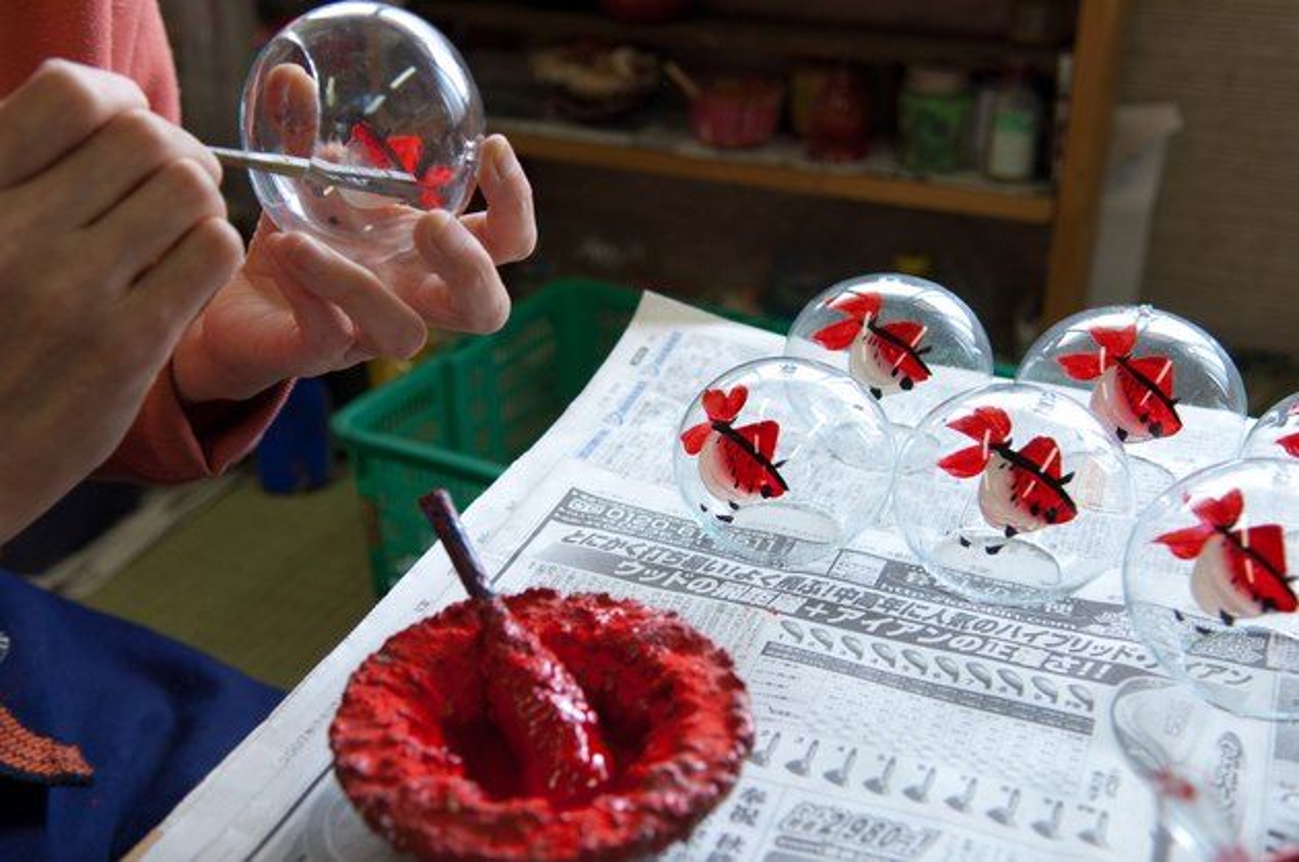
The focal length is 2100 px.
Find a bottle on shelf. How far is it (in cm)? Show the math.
Position in the image: (933, 118)
Edges: (930, 172), (937, 67)
Apparent span = √((937 - 930)² + (172 - 67)²) = 105 px
Real span ≈ 8.6 cm
Distance = focal length × real span / apparent span = 2100 × 8.6 / 105 = 172.0 cm
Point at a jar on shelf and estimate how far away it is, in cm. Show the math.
Position in the image: (1013, 130)
Edges: (1007, 180), (1019, 69)
Apparent span = √((1019 - 1007)² + (180 - 69)²) = 112 px
Real span ≈ 9.0 cm
Distance = focal length × real span / apparent span = 2100 × 9.0 / 112 = 168.8 cm
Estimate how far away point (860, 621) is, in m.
1.15
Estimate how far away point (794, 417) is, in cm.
119.9
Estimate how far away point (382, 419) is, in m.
1.54
